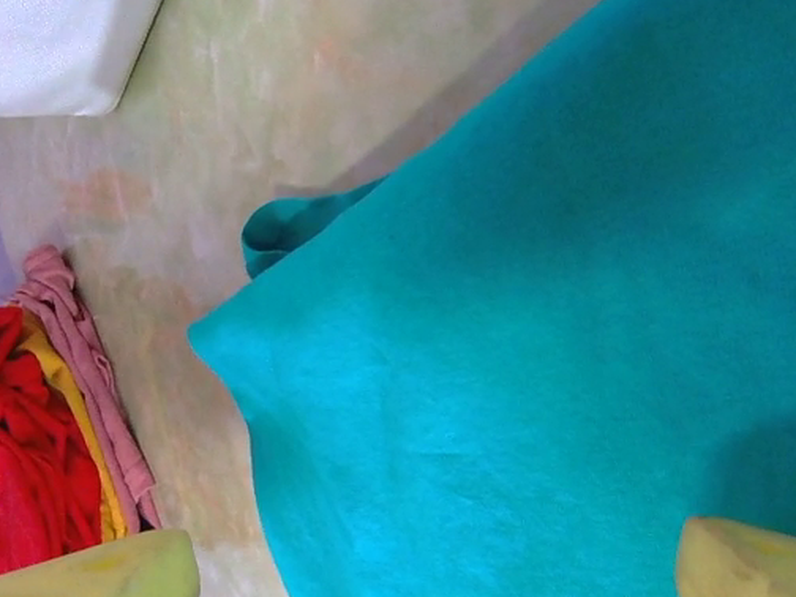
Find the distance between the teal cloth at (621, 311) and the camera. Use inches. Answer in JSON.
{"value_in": 3.8}

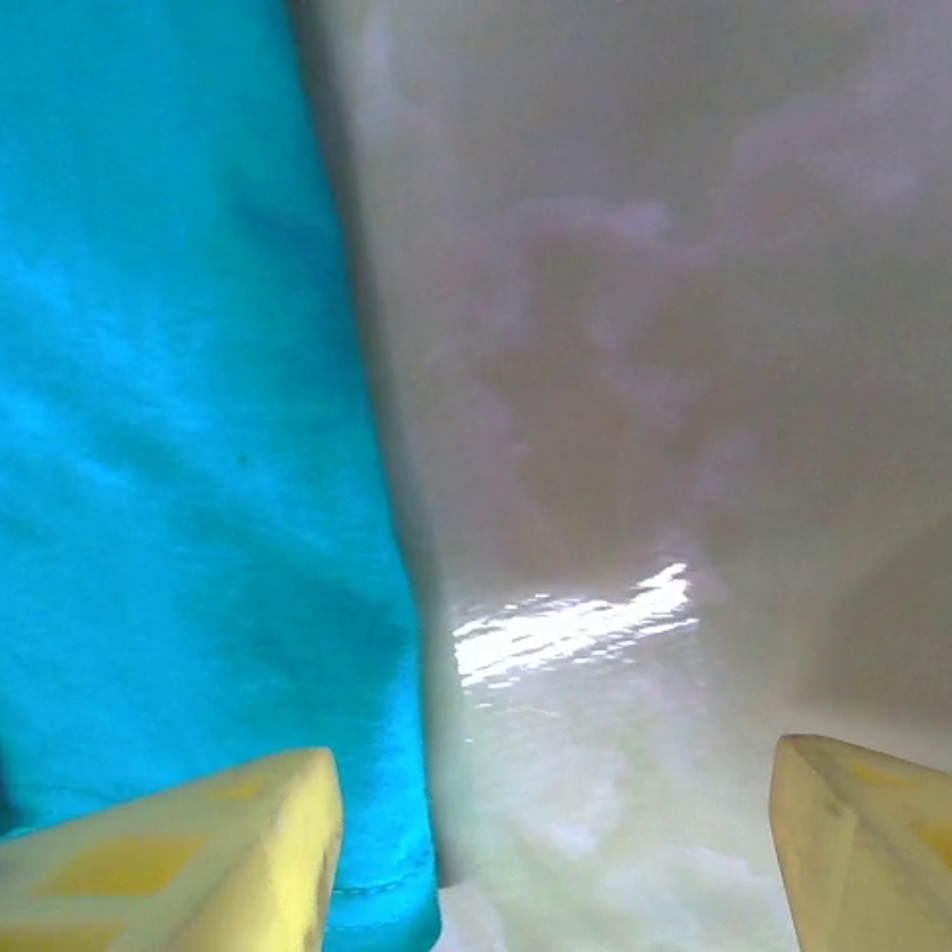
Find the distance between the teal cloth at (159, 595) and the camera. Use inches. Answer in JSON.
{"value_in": 5.2}

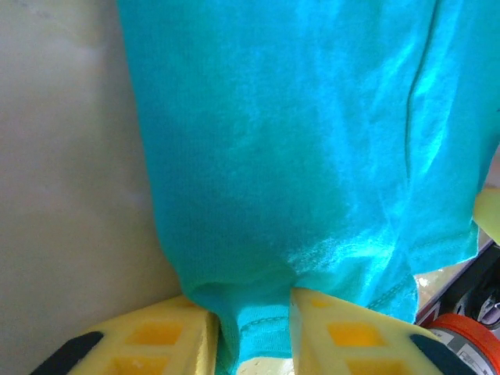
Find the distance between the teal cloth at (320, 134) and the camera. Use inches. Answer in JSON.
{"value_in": 3.4}

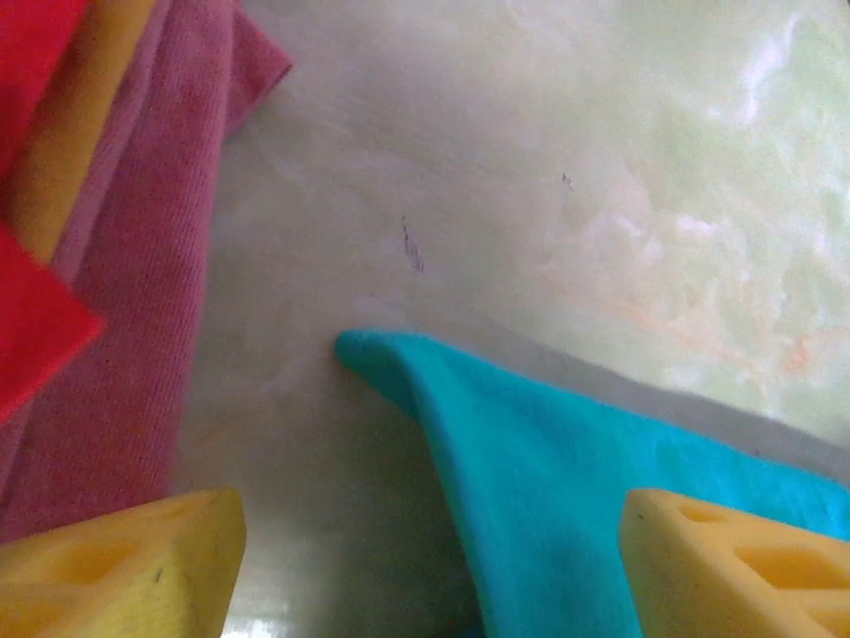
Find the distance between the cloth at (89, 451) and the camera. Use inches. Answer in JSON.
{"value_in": 3.3}

